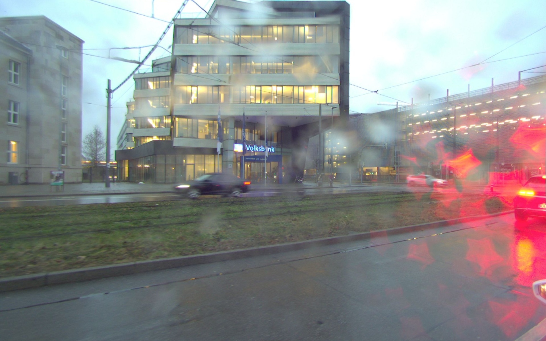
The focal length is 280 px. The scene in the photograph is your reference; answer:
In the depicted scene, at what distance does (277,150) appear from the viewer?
141 ft

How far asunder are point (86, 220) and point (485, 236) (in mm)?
10294

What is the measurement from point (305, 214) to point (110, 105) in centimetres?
2269

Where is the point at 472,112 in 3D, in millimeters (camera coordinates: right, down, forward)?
(51863, -15022, 73521)

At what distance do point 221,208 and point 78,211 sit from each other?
15.2 ft

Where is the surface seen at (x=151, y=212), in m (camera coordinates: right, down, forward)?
(-4.09, 1.27, 9.26)

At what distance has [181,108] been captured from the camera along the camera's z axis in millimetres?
35169

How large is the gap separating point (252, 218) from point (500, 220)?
8041 millimetres

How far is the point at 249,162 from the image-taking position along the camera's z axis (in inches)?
1756

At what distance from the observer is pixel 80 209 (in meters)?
10.2

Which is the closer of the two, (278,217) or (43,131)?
(278,217)

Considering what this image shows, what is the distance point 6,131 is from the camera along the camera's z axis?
81.8 ft

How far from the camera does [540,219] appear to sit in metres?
8.63

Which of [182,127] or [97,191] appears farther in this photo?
[182,127]

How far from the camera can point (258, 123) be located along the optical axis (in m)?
40.8

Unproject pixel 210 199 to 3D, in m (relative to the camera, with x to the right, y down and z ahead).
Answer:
(-3.22, 1.32, 14.05)

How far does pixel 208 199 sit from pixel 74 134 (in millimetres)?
25429

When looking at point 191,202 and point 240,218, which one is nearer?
point 240,218

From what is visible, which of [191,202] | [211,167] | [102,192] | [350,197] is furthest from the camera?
[211,167]

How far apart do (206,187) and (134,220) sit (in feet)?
28.7

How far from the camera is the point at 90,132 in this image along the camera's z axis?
71.7 meters

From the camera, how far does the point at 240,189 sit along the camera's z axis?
17593 millimetres

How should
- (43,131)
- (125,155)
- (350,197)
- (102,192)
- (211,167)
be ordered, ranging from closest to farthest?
(350,197)
(102,192)
(43,131)
(211,167)
(125,155)
